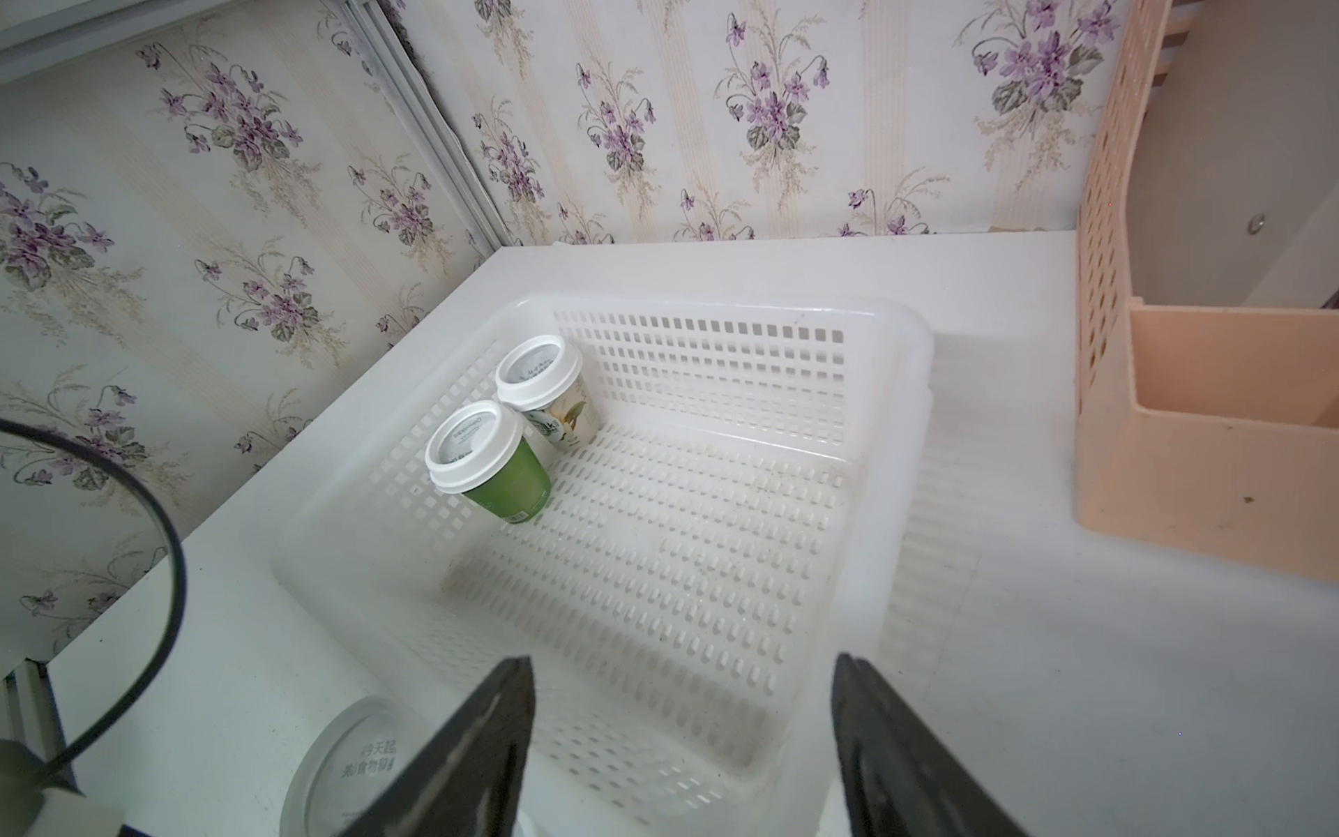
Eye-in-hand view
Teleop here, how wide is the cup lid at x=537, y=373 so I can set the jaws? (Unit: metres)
0.068 metres
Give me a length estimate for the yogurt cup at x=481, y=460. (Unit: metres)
0.096 metres
